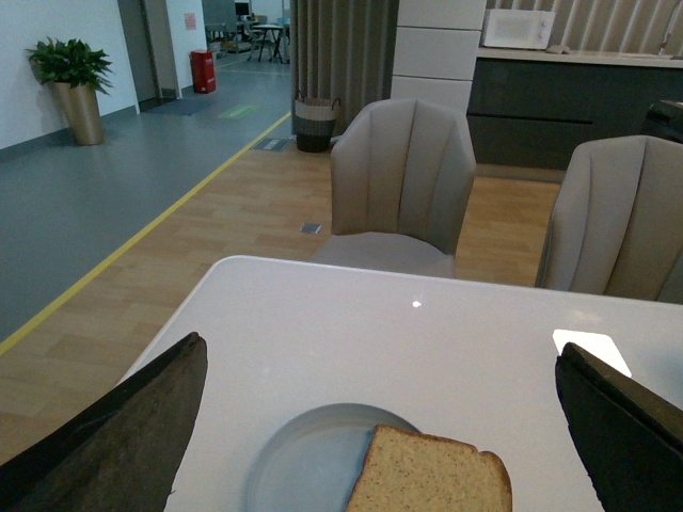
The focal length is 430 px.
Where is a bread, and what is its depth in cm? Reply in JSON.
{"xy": [413, 472], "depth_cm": 40.7}
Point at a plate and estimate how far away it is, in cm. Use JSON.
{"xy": [306, 469], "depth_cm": 44.0}
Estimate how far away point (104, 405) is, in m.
0.07
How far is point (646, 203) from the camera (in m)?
1.02
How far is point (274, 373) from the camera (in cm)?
57.7
